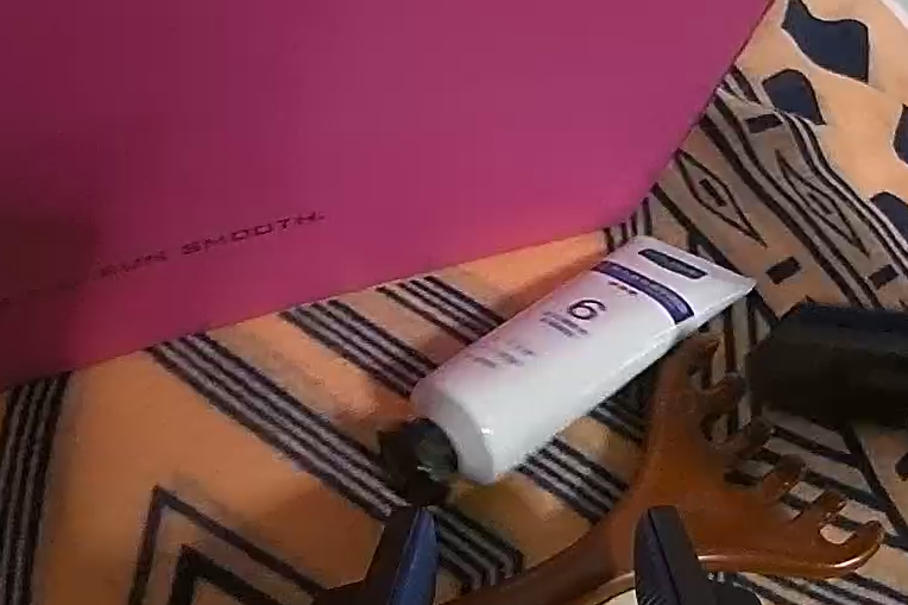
Operator: To put the white tube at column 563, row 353 where the pink box at column 74, row 16 is, should it go right or left in the photo?
Robot: left
Operator: To reach where the white tube sits, must the pink box at column 74, row 16 move closer to the camera or farther from the camera?
Robot: farther
Operator: Is the white tube small enough across to fit between gripper fingers set to 4 centimetres? Yes or no?
Robot: Yes.
